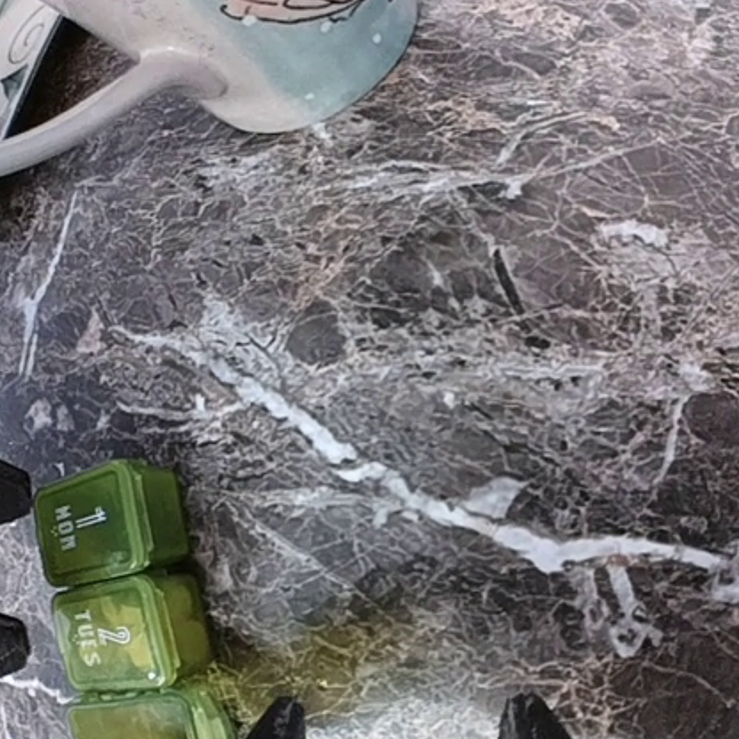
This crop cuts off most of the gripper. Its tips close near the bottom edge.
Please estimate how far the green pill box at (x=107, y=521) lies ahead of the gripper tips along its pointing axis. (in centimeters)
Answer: Around 5.0 centimeters to go.
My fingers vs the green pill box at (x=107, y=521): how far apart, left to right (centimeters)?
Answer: I'd say 7.4 centimeters left.
